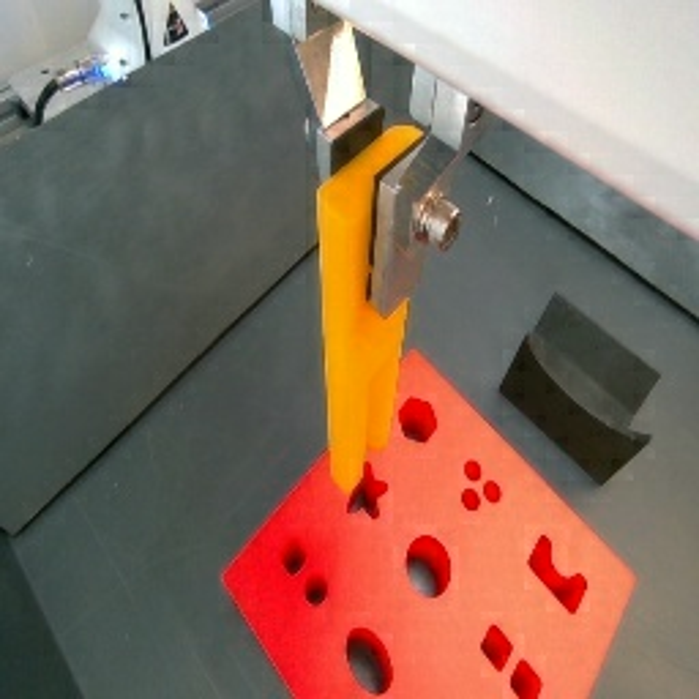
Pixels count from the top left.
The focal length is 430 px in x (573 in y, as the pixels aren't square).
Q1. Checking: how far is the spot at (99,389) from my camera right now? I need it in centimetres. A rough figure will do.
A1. About 40 cm.

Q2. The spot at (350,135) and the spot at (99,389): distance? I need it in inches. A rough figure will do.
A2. Straight line: 14 in.

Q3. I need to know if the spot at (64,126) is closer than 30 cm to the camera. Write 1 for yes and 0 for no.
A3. 0

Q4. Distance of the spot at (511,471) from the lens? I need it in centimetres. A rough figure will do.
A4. Looks like 36 cm.

